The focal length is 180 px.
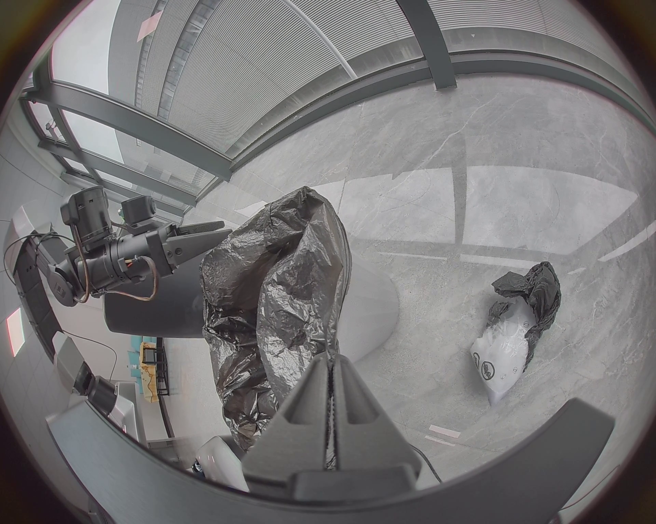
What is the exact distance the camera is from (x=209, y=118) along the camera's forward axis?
2.501 feet

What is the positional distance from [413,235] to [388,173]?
0.576ft

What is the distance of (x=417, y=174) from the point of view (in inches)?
13.44

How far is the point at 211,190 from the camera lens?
161.2 cm

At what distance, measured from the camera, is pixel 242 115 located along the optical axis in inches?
29.45

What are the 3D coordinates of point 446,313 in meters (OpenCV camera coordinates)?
(0.202, 0.086, 0.258)

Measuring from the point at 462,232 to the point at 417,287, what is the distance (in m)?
0.13

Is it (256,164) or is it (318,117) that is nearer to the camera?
(318,117)

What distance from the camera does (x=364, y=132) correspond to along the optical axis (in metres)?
0.47

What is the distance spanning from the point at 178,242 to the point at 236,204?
965 mm

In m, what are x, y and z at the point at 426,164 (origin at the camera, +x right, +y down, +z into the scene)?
(0.222, -0.216, 0.332)

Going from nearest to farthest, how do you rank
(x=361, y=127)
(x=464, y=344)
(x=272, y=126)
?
(x=464, y=344) → (x=361, y=127) → (x=272, y=126)

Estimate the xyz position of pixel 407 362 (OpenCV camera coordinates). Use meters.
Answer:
(0.145, 0.179, 0.274)

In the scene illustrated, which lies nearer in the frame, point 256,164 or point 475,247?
point 475,247

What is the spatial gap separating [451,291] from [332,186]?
16.02 inches

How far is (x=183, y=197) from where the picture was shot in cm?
202.3

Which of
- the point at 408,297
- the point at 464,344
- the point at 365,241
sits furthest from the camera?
the point at 365,241

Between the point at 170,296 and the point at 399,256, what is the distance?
511 mm

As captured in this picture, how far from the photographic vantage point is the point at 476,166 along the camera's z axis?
0.863 feet

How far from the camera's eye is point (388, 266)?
0.34 m

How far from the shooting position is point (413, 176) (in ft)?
1.14

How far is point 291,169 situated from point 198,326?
64.3cm

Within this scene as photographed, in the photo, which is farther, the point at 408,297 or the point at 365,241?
the point at 365,241
